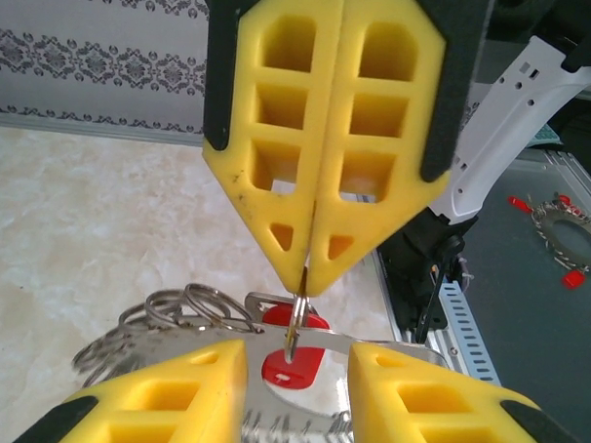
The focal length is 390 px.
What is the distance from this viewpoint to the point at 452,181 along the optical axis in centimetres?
42.6

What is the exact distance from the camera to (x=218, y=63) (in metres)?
0.077

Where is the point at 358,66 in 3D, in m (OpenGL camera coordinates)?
(0.012, 0.030, -0.075)

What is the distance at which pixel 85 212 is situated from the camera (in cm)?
51.3

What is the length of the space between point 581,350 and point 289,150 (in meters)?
0.648

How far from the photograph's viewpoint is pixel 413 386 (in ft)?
0.236

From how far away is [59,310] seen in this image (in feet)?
1.390

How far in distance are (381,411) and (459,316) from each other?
0.529m

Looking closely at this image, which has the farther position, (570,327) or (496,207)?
(496,207)

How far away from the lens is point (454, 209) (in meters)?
0.430

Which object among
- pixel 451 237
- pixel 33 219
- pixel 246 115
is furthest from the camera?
pixel 33 219

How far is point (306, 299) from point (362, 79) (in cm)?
5.1

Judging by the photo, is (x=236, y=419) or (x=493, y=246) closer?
(x=236, y=419)

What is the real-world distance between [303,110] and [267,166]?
0.017 m

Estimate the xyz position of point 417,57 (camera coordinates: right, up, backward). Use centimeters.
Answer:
(2.3, 3.1, -7.3)

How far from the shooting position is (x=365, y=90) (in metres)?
0.075

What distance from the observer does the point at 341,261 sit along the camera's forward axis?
8.3 centimetres
